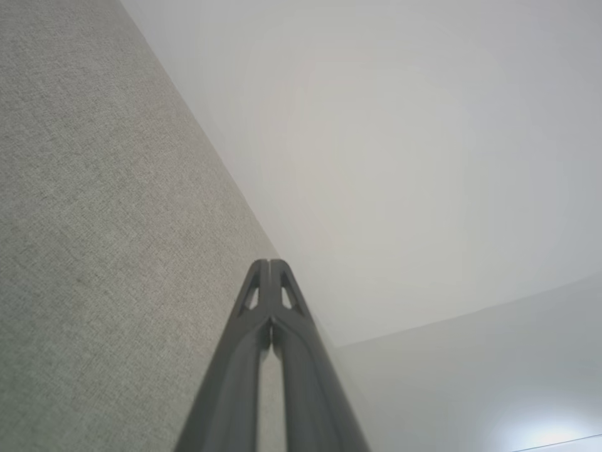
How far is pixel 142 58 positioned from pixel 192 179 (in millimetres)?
159

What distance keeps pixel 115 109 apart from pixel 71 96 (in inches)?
1.70

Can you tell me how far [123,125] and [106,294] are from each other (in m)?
0.153

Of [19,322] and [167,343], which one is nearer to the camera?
[19,322]

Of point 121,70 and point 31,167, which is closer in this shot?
point 31,167

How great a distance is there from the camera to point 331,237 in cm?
68.4

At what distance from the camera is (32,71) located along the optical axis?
18.6 cm

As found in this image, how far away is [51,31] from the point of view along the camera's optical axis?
21.8 centimetres

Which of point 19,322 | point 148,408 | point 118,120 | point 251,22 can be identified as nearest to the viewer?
point 19,322

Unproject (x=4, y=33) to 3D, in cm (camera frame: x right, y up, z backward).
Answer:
(-19.1, 12.5, -17.8)

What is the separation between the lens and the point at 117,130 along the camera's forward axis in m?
0.240

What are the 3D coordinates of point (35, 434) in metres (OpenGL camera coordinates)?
(-0.118, -0.092, -0.117)

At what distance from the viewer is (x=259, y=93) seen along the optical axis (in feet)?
1.796

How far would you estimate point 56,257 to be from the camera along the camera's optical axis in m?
0.154

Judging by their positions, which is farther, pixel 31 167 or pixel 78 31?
pixel 78 31

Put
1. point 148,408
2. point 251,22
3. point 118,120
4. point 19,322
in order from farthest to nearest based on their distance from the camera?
point 251,22 → point 118,120 → point 148,408 → point 19,322

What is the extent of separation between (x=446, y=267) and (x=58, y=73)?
0.730 meters

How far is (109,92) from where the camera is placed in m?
0.253

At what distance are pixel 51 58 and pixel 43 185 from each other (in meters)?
0.114

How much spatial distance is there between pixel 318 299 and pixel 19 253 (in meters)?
0.683

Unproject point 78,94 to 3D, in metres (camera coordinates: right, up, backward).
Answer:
(-0.166, 0.099, -0.217)

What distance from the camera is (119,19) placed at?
33.3cm

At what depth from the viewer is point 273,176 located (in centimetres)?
62.5
